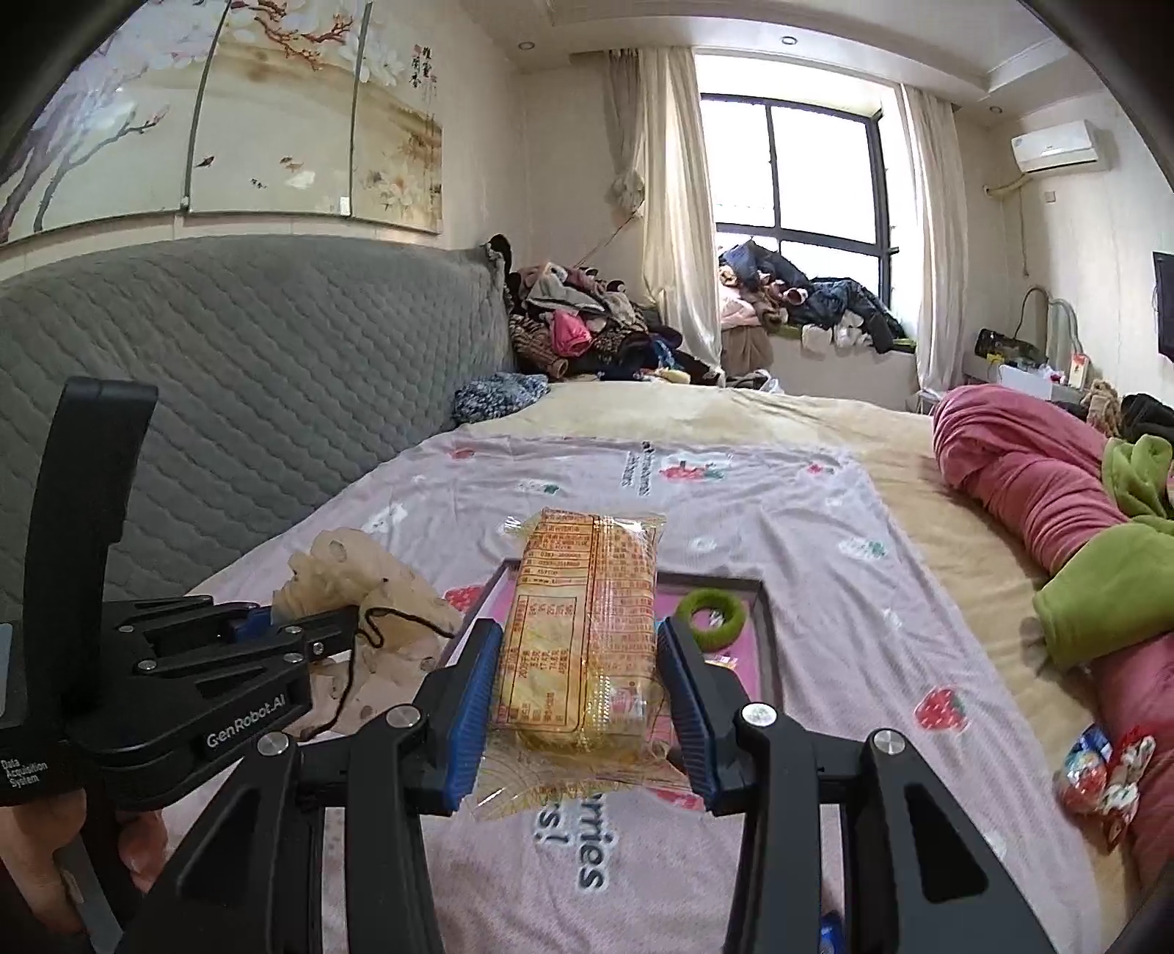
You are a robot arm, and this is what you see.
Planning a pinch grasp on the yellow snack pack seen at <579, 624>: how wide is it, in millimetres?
about 38 mm

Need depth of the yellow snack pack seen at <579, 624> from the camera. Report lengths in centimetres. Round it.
about 11 cm

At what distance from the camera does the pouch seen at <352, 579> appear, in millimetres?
about 171 mm

